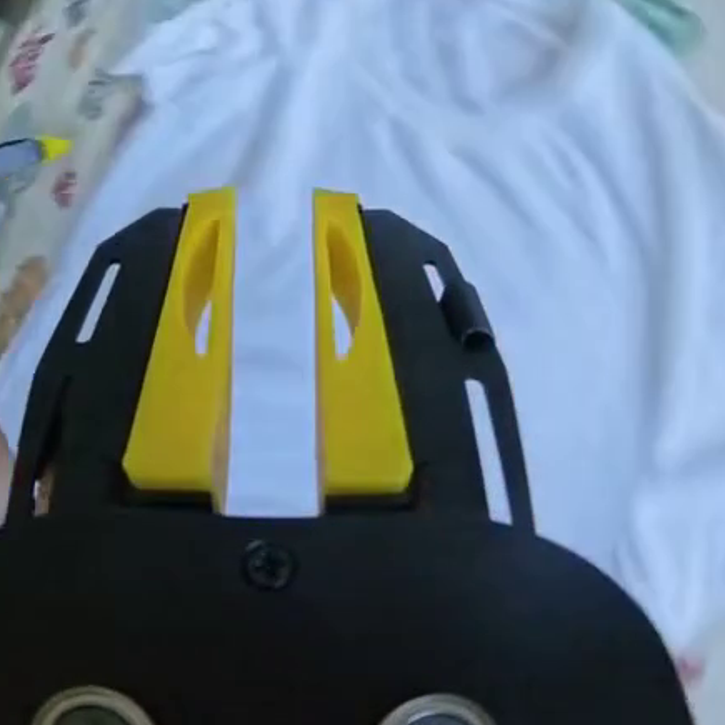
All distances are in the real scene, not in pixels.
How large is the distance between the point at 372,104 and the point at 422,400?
221 millimetres

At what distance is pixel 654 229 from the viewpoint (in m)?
0.189

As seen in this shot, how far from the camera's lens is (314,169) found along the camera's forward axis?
0.257 m

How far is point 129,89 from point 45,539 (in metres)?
0.417

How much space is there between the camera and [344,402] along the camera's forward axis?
0.075m

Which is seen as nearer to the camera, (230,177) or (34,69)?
(230,177)

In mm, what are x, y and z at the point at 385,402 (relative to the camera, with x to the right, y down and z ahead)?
(4, 6, 76)

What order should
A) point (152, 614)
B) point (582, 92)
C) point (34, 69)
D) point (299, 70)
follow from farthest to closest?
point (34, 69)
point (299, 70)
point (582, 92)
point (152, 614)

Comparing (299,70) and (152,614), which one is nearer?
(152,614)

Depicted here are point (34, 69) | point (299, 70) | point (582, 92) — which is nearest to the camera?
point (582, 92)

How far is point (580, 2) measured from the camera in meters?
0.186

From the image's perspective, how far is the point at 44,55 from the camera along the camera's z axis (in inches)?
16.04

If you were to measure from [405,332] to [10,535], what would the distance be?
69mm

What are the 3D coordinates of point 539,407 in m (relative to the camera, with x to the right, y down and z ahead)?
(0.081, 0.024, 0.216)

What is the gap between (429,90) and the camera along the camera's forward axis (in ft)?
0.739

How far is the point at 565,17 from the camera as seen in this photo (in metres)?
0.191

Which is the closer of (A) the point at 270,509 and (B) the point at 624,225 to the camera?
(B) the point at 624,225

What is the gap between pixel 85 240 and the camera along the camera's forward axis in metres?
0.352

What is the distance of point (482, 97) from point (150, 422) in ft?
0.743

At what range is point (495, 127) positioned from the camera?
213 millimetres

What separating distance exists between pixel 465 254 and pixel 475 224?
16 millimetres

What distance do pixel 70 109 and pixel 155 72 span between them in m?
0.142

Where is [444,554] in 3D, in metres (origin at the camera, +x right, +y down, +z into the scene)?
(0.010, 0.024, 0.058)
